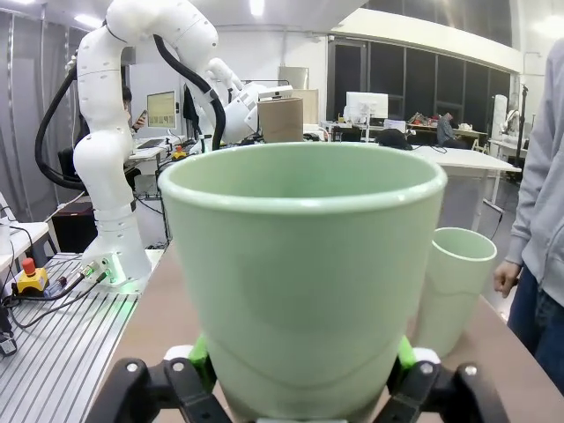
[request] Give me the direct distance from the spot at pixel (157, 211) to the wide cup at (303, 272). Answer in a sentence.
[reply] Measured point to point, the spot at pixel (157, 211) and the wide cup at (303, 272) are 2.61 meters apart.
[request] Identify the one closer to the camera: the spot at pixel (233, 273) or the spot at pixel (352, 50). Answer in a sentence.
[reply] Between the spot at pixel (352, 50) and the spot at pixel (233, 273), the nearer to the camera turns out to be the spot at pixel (233, 273).
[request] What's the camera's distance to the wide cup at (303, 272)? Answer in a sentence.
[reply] The depth at the wide cup at (303, 272) is 0.06 meters.
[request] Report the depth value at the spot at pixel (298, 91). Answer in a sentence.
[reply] From where the picture was taken, the spot at pixel (298, 91) is about 2.32 meters away.
